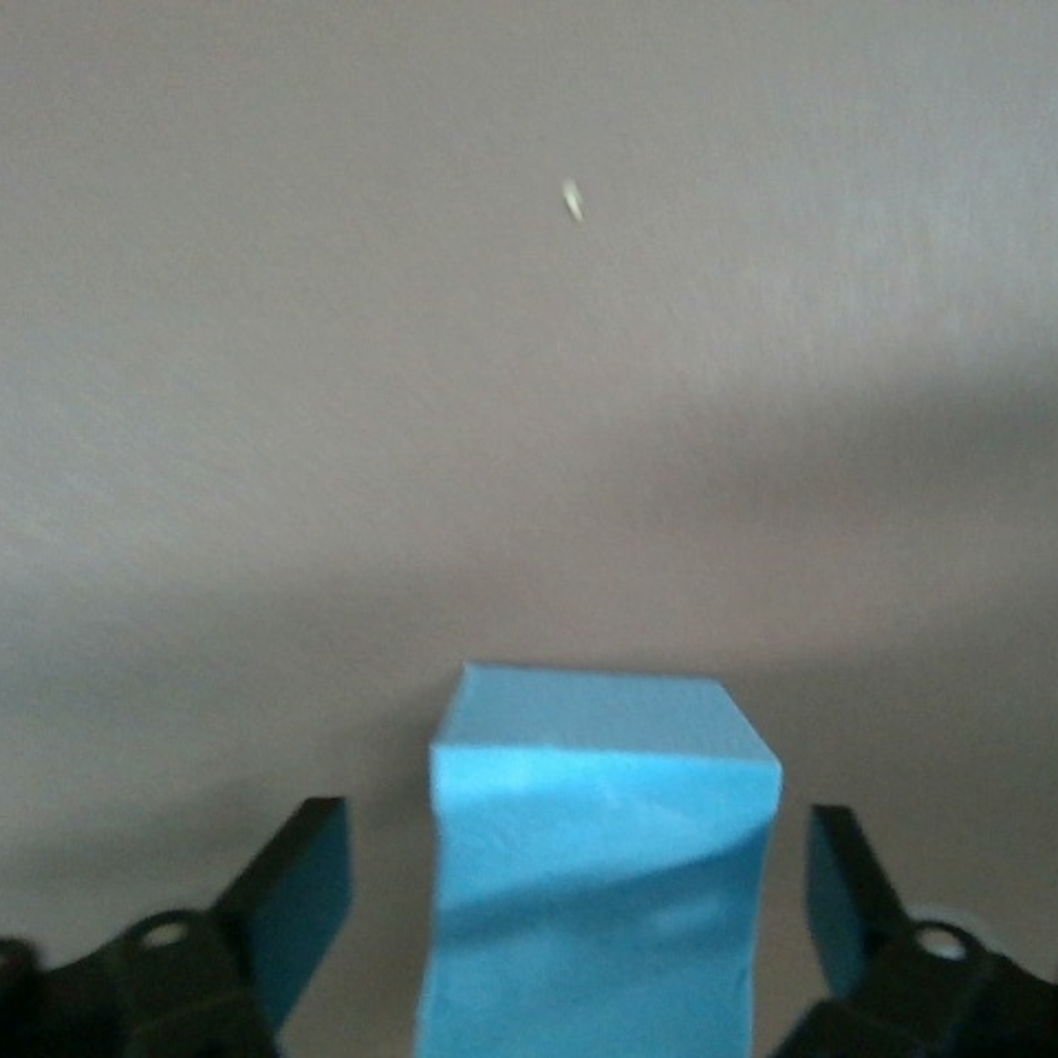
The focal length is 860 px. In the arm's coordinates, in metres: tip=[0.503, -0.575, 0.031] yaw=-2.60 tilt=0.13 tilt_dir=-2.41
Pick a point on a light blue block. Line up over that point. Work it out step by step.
Light blue block: at (594, 882)
Spot straight below the gripper: (579, 861)
Gap right in the image ≈ 0.002 m
Gap up in the image ≈ 0.005 m (measured parallel to the ground, though from here the point appears below the landing spot)
Image right, in the arm's axes = (cos(yaw), sin(yaw)) = (cos(-2.60), sin(-2.60)) = (-0.857, -0.516)
Image up, in the arm's axes = (-sin(yaw), cos(yaw)) = (0.516, -0.857)
Move = gap right × image right + gap up × image up = 0.002 × (-0.857, -0.516) + 0.005 × (0.516, -0.857) = (0.001, -0.005) m
Target = tip + move = (0.503, -0.575) + (0.001, -0.005) = (0.504, -0.580) m
Distance to move = √(0.001² + (-0.005)²) = 0.005 m
Lined up already (within 0.02 m)? 0.005 < 0.02, so yes
